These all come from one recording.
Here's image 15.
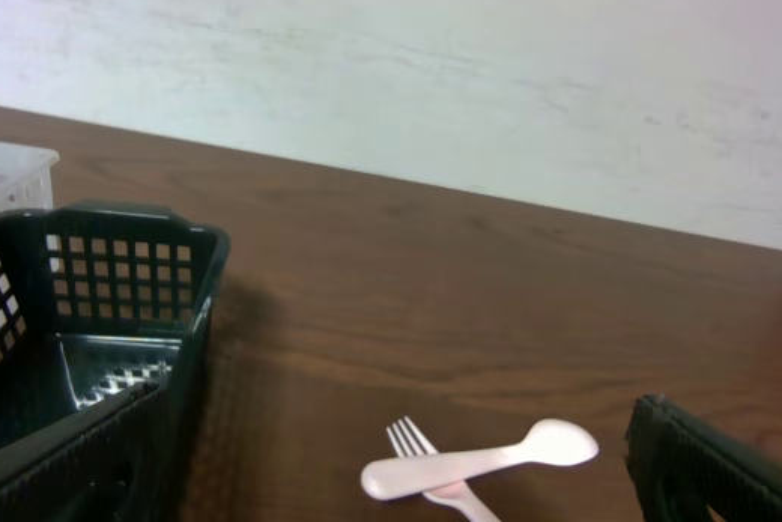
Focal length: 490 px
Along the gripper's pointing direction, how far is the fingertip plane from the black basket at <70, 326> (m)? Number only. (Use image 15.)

0.189

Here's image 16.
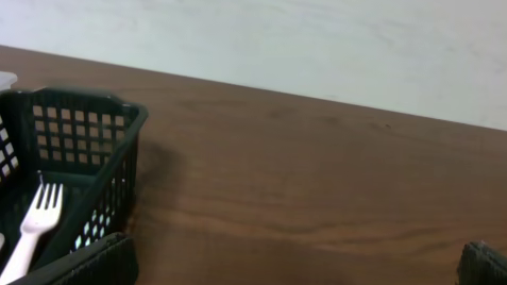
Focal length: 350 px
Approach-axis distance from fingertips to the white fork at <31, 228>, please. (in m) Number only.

0.145

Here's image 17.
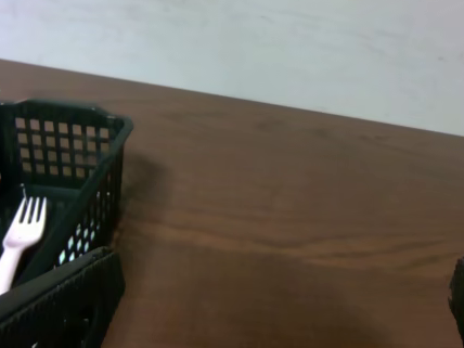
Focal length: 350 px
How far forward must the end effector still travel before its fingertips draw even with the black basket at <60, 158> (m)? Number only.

0.223

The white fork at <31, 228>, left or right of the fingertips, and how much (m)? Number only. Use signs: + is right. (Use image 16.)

-0.211

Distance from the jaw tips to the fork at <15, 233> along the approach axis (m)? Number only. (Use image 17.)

0.154

